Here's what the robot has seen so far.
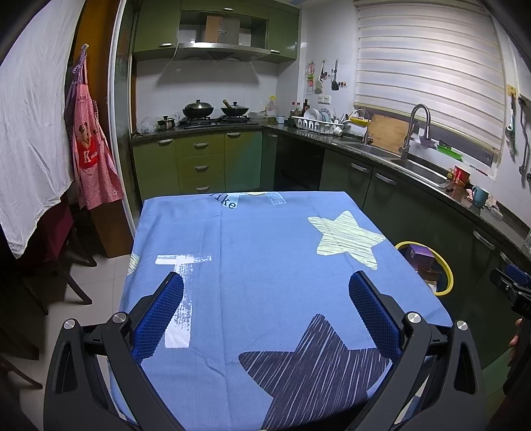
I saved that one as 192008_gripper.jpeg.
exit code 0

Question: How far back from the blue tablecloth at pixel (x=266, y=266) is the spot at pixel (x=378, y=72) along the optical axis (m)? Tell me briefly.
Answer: My estimate is 0.81 m.

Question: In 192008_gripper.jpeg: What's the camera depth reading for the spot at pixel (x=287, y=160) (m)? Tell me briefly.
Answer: 1.68 m.

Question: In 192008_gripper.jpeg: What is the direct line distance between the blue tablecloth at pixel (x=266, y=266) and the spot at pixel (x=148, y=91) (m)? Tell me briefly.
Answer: ~2.21 m

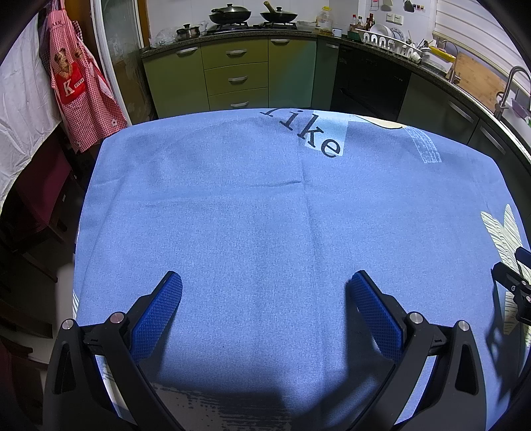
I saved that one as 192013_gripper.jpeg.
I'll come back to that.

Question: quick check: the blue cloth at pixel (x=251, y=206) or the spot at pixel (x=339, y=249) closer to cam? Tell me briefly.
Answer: Pretty sure it's the spot at pixel (x=339, y=249).

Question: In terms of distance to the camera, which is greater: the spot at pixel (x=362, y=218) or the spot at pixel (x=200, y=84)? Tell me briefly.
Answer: The spot at pixel (x=200, y=84), I'd say.

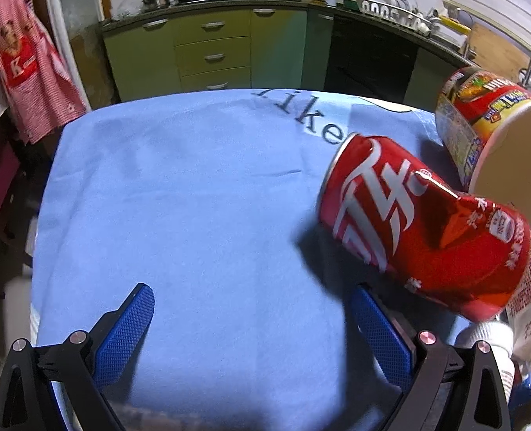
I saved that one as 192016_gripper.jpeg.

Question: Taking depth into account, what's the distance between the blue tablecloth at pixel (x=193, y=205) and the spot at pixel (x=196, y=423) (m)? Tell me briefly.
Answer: It comes to 0.12 m.

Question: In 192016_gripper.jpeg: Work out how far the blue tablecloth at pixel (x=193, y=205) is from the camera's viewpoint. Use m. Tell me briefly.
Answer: It's about 0.14 m away.

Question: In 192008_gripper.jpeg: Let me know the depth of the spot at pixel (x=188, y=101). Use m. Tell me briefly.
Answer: I'd say 1.83 m.

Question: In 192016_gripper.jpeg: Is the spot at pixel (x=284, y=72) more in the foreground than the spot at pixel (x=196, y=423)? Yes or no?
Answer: no

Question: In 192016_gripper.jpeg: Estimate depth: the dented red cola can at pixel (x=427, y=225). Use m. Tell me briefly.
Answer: Maybe 0.07 m.

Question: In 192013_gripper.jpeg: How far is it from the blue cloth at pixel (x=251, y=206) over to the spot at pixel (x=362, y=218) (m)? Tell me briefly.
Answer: Somewhere around 0.08 m.

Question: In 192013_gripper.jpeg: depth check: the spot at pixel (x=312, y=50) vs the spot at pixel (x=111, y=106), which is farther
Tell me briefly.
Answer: The spot at pixel (x=312, y=50) is further.

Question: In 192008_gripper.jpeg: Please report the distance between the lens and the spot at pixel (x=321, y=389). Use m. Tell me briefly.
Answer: 0.19 m.

